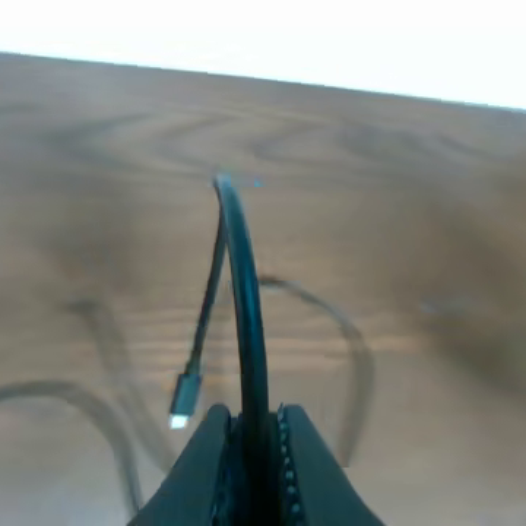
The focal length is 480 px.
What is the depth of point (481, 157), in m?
0.68
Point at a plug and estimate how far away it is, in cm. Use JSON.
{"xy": [187, 380], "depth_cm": 39.8}
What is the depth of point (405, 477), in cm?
43.9
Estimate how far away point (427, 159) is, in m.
0.63
